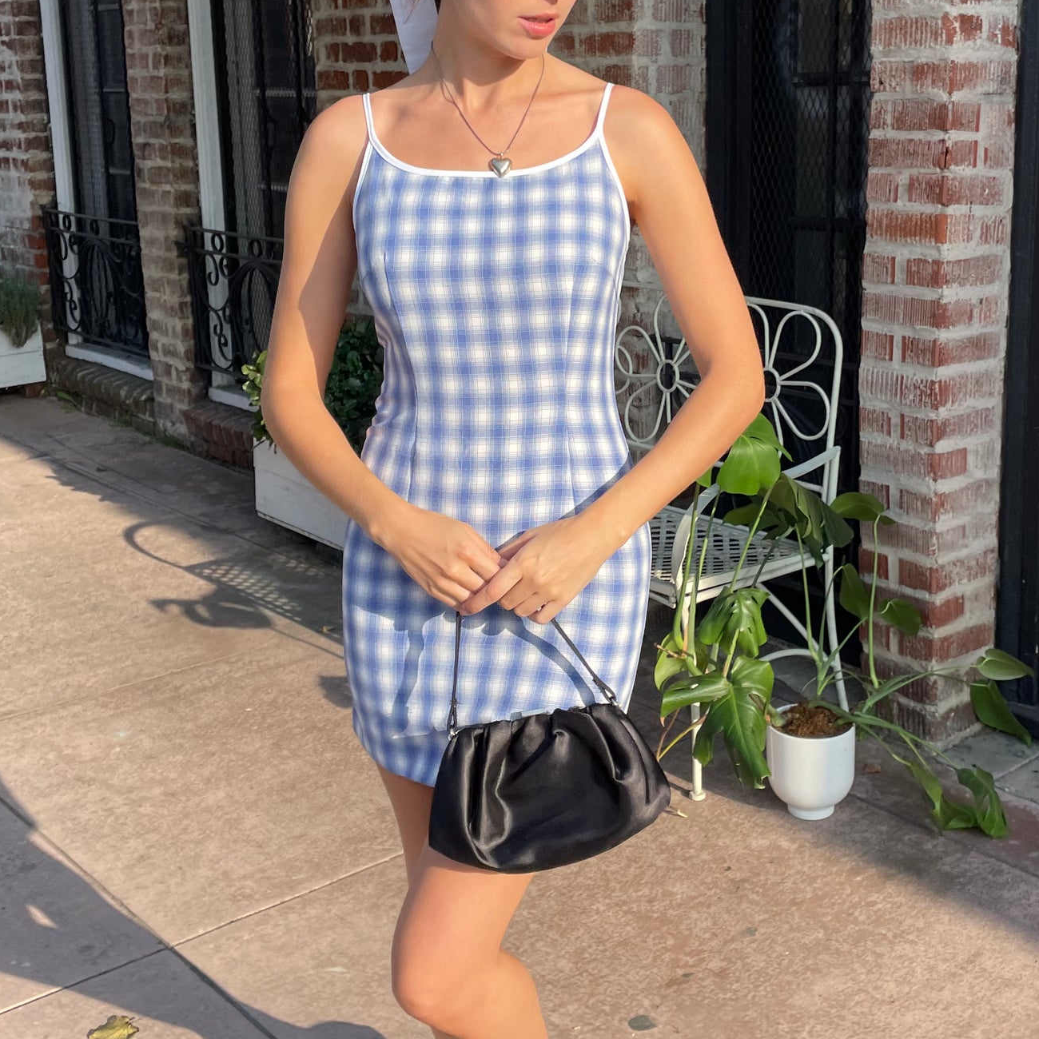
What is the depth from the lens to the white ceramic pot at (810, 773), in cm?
330.3
